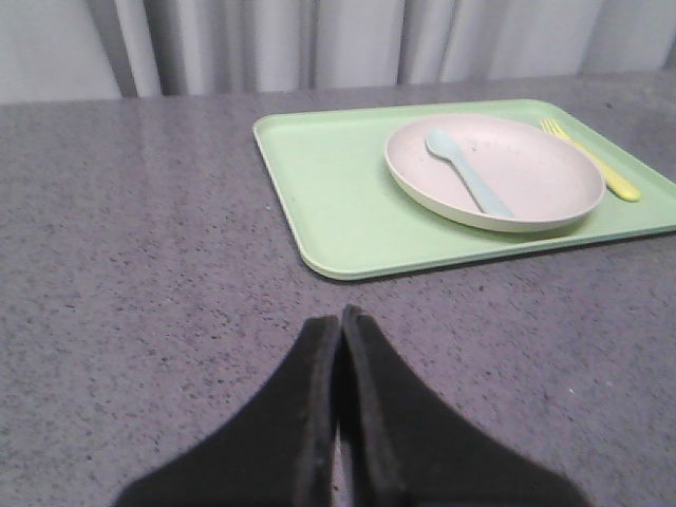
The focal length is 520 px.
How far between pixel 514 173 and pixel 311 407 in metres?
0.478

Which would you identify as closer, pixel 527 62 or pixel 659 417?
pixel 659 417

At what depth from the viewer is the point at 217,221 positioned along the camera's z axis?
1.410 ft

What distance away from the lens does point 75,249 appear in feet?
1.276

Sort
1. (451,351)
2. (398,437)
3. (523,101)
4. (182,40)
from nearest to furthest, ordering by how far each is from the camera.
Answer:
1. (398,437)
2. (451,351)
3. (182,40)
4. (523,101)

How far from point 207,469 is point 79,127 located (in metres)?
0.564

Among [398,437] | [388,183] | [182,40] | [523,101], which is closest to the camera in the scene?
[398,437]

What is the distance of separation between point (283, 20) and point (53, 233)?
0.371 meters

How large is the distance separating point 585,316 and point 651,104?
0.477 metres

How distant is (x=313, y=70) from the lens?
2.308 feet

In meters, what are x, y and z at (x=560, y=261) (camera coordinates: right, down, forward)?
(0.176, 0.025, 0.414)

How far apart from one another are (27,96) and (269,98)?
0.268 meters

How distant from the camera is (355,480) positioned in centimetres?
8.3

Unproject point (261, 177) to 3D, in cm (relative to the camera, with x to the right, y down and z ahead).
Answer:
(-7.3, -4.9, 49.0)

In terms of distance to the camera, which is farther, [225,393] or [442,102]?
[442,102]

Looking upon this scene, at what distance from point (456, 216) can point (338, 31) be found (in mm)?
354

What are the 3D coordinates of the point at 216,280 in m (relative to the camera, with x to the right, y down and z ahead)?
(-0.088, 0.036, 0.372)

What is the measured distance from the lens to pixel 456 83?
72.3cm

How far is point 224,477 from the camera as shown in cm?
6.0

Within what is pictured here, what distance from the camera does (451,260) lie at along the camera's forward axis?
389 mm

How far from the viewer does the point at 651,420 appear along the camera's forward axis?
299mm

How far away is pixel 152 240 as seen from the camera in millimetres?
404

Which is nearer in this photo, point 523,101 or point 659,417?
point 659,417
